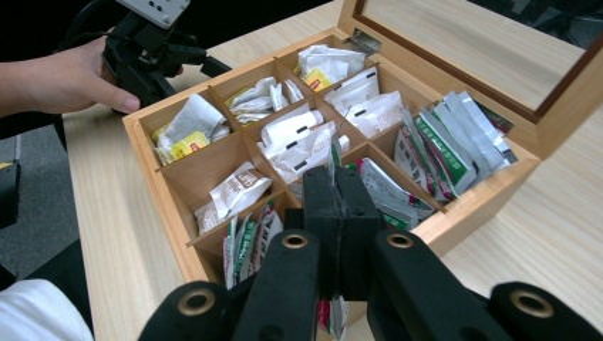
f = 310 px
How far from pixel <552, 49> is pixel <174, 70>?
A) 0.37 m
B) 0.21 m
A) 0.37 m
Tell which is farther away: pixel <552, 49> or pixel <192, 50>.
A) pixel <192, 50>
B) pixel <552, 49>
A) pixel <192, 50>
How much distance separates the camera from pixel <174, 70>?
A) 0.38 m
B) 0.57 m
A) 0.38 m
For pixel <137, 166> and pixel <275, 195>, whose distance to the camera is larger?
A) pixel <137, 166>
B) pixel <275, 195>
A) pixel <137, 166>
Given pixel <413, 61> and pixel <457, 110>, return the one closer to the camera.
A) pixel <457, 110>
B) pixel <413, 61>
A) pixel <457, 110>
